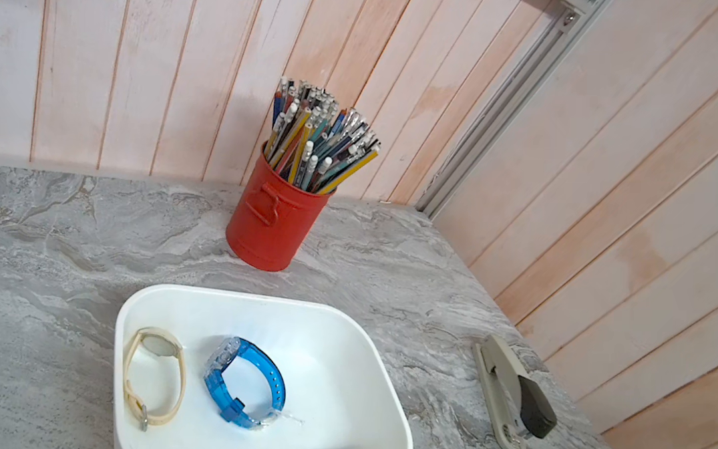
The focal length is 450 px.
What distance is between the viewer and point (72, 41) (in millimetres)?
425

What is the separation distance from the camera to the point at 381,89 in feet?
2.310

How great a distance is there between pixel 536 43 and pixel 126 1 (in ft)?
2.087

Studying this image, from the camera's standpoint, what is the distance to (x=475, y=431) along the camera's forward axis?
0.529m

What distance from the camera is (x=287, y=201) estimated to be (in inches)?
18.53

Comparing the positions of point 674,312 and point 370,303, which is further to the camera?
point 674,312

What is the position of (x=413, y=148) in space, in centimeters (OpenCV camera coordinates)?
(8.3, -11.7, 82.7)

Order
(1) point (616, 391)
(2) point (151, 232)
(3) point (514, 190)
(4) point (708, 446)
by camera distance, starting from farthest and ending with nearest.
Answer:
(3) point (514, 190) > (1) point (616, 391) > (4) point (708, 446) > (2) point (151, 232)

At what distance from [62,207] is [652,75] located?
0.777m

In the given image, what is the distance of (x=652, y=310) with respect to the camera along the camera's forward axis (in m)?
0.709

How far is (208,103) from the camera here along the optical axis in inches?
21.81

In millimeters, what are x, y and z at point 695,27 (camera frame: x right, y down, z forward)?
(412, -230, 717)

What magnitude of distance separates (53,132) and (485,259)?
2.317 feet

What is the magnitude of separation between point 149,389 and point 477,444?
1.190 feet

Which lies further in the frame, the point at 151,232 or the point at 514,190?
the point at 514,190

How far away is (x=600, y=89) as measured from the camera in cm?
77.8

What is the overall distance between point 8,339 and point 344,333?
11.52 inches

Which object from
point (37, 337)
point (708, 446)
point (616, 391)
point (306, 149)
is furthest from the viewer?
point (616, 391)

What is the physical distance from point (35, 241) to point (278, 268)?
10.37 inches

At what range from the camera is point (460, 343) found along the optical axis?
0.639 m

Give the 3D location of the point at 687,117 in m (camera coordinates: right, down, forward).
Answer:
(0.408, -0.123, 0.711)

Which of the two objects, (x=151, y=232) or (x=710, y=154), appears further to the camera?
(x=710, y=154)

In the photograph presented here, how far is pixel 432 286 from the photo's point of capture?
0.707 metres
